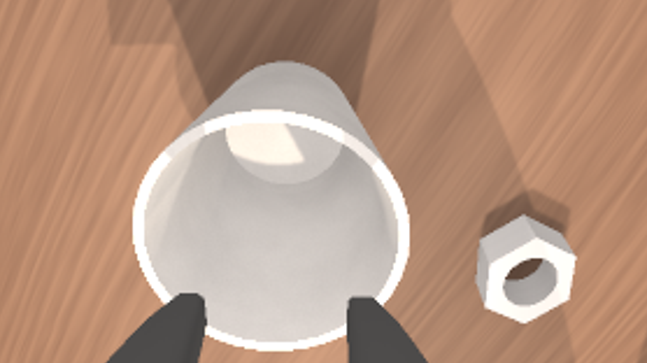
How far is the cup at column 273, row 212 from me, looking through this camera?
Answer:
Approximately 25 centimetres
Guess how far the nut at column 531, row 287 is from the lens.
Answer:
Approximately 28 centimetres
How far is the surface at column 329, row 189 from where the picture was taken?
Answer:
Approximately 25 centimetres
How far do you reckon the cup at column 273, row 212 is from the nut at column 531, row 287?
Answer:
Approximately 12 centimetres
